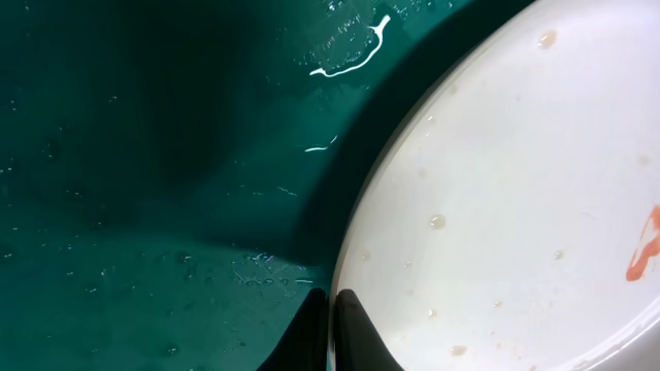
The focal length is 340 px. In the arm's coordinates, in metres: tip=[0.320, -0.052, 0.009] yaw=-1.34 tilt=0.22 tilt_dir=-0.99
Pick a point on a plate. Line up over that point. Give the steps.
Plate: at (516, 207)
Where the gripper would land: (318, 272)
Error right in the image ≈ 0.065 m
Error up in the image ≈ 0.021 m
Image right, in the arm's axes = (cos(yaw), sin(yaw)) = (cos(-1.34), sin(-1.34)) = (0.229, -0.973)
Image up, in the arm's axes = (-sin(yaw), cos(yaw)) = (0.973, 0.229)
Move = error right × image right + error up × image up = 0.065 × (0.229, -0.973) + 0.021 × (0.973, 0.229) = (0.035, -0.058) m
Goal = tip + move = (0.320, -0.052) + (0.035, -0.058) = (0.355, -0.110) m
Distance to move = √(0.035² + (-0.058)²) = 0.068 m
Lined up already (within 0.02 m)? 0.068 ≥ 0.02, so no
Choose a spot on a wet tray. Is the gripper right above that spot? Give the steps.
Wet tray: at (156, 155)
Where the gripper would land: (318, 272)
Error right in the image ≈ -0.042 m
Error up in the image ≈ 0.043 m
Image right, in the arm's axes = (cos(yaw), sin(yaw)) = (cos(-1.34), sin(-1.34)) = (0.229, -0.973)
Image up, in the arm's axes = (-sin(yaw), cos(yaw)) = (0.973, 0.229)
Move = error right × image right + error up × image up = -0.042 × (0.229, -0.973) + 0.043 × (0.973, 0.229) = (0.032, 0.051) m
Goal = tip + move = (0.320, -0.052) + (0.032, 0.051) = (0.352, -0.001) m
Distance to move = √(0.032² + 0.051²) = 0.060 m
Lined up (within 0.02 m)? 0.060 ≥ 0.02, so no
